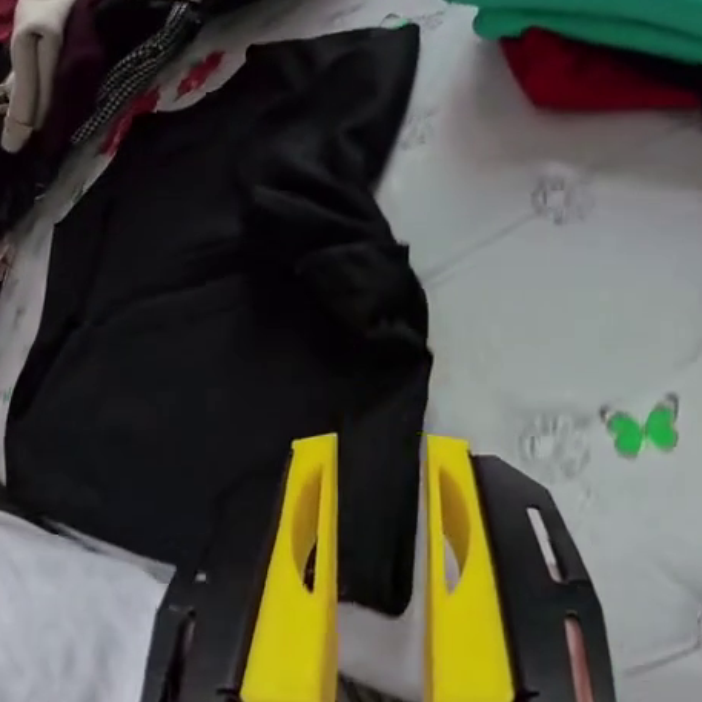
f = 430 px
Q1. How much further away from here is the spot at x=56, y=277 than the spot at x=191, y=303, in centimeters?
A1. 15.5

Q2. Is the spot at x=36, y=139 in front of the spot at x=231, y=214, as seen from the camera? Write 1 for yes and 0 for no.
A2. 0

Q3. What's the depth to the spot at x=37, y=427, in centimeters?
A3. 40.4

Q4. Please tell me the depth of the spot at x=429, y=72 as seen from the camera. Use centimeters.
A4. 29.2

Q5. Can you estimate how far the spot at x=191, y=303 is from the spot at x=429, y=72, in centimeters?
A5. 24.9

